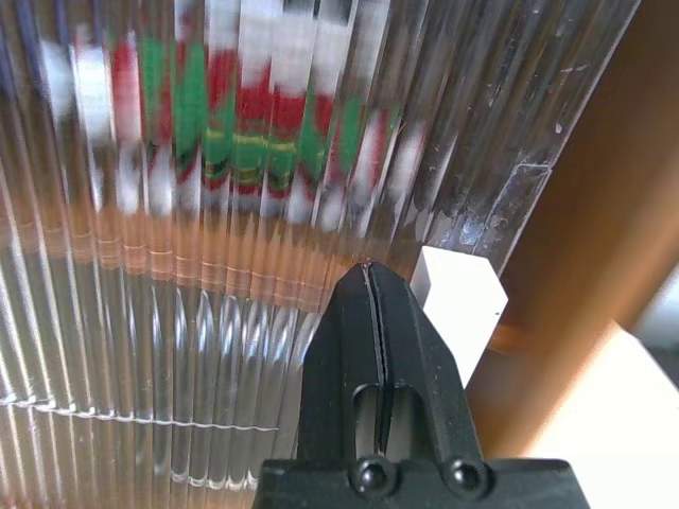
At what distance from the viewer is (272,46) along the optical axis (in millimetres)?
107

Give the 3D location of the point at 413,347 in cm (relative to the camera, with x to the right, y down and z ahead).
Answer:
(1.4, 1.7, 7.5)

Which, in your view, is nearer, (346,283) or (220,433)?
(346,283)

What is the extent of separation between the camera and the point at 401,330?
7.8cm

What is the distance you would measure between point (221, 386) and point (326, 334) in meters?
0.097

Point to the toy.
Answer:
(244, 117)

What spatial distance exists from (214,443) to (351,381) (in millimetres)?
136

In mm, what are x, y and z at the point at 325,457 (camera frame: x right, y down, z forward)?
(-1, 30, 62)

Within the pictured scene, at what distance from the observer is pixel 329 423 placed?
0.210 ft

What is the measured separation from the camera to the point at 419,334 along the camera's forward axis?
7.8cm

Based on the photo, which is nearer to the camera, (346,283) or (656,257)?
(346,283)

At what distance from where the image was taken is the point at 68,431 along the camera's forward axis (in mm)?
171

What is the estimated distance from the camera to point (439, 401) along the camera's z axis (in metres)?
0.067

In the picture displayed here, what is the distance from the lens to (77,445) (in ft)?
0.573

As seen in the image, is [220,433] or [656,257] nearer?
[656,257]

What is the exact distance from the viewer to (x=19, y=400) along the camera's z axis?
0.549ft

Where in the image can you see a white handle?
(457, 308)

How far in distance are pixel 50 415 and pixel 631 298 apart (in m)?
0.222
